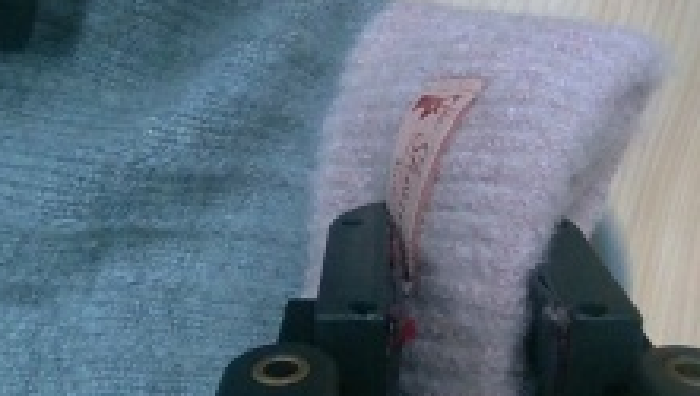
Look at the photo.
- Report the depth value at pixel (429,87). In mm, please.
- I'd estimate 121 mm.
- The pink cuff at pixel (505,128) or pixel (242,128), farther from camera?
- Pixel (242,128) is deeper.
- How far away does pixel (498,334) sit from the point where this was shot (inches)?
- 3.5 in.
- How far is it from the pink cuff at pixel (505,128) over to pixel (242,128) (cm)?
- Best guess: 6.1 cm.
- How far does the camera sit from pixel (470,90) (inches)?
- It's 4.4 in away.
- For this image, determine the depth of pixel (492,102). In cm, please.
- It's about 10.6 cm away.
